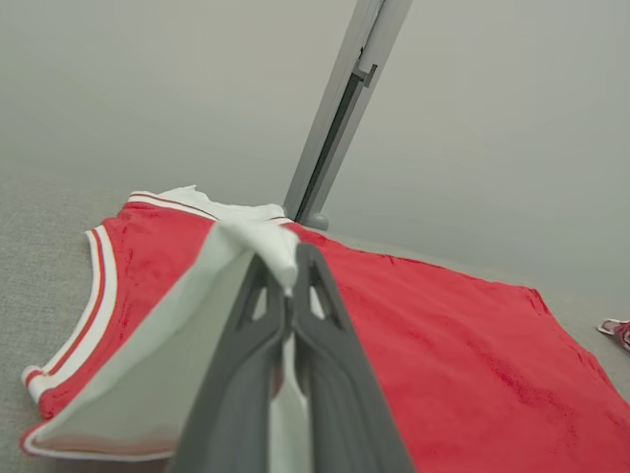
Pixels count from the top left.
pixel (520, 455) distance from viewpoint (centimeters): 30
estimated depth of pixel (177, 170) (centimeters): 72
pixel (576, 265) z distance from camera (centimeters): 97
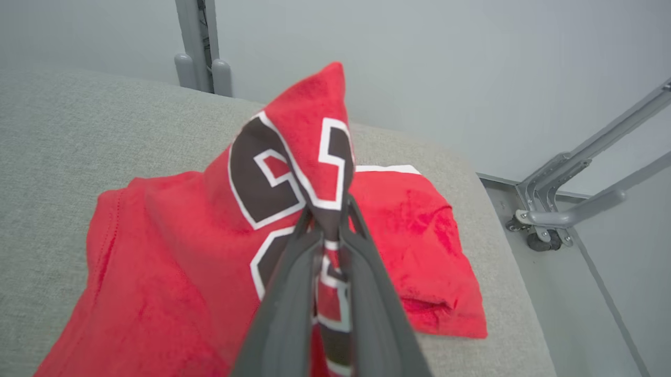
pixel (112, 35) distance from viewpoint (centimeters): 50
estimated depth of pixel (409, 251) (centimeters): 20
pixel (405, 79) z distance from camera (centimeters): 58
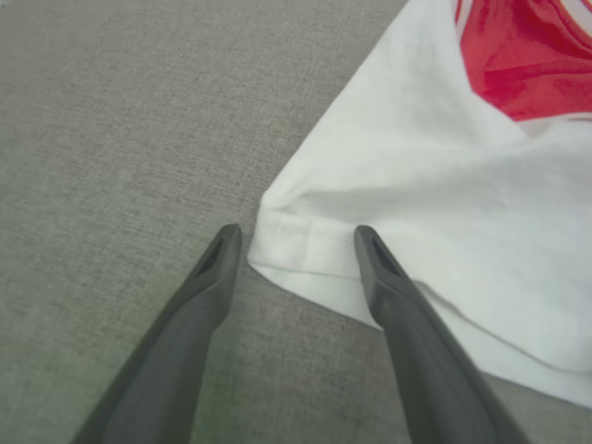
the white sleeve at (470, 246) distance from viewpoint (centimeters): 10
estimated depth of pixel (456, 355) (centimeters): 6
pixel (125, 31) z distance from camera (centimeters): 17
